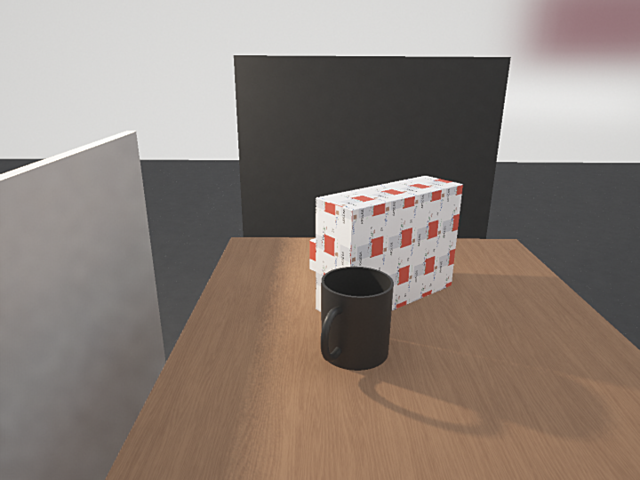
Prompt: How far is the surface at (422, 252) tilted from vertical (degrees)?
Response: 0 deg

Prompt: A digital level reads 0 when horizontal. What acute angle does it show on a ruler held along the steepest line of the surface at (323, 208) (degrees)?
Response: 90 deg

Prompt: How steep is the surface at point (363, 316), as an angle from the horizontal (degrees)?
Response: 90 deg

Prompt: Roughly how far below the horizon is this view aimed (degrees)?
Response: 20 deg

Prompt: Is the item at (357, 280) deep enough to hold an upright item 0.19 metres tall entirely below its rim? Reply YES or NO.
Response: NO

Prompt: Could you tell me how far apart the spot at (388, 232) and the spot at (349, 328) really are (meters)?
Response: 0.18 metres

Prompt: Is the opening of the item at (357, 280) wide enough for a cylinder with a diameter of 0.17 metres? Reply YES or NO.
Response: NO

